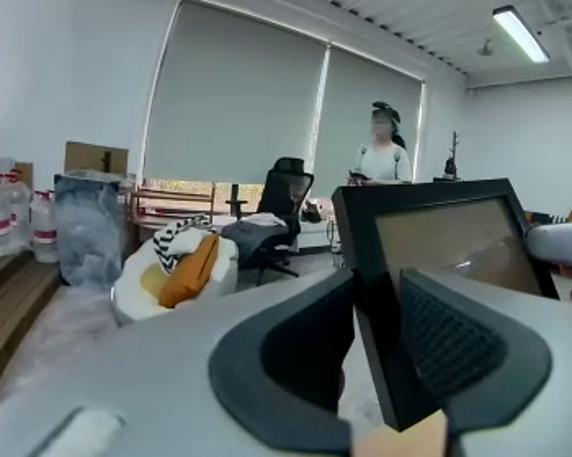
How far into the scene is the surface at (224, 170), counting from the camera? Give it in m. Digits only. 2.522
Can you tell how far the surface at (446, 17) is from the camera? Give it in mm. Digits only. 1492
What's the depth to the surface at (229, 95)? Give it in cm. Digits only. 227.0
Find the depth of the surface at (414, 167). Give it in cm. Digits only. 322.6
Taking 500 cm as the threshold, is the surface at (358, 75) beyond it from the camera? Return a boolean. false
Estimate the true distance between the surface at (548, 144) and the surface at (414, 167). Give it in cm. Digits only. 203.7
